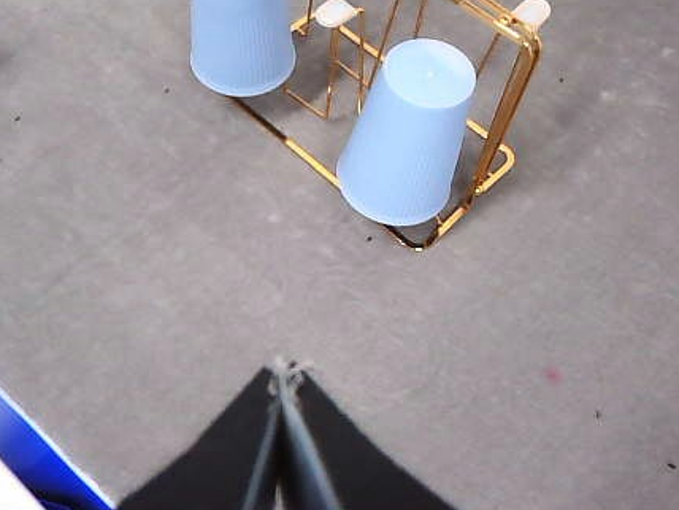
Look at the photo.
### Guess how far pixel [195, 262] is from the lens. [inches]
about 20.2 in

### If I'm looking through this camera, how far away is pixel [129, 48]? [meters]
about 0.600 m

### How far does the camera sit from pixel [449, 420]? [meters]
about 0.479 m

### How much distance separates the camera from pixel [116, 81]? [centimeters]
about 58.2 cm

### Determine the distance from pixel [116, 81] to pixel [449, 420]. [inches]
about 14.8 in

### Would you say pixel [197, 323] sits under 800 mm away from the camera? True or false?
true

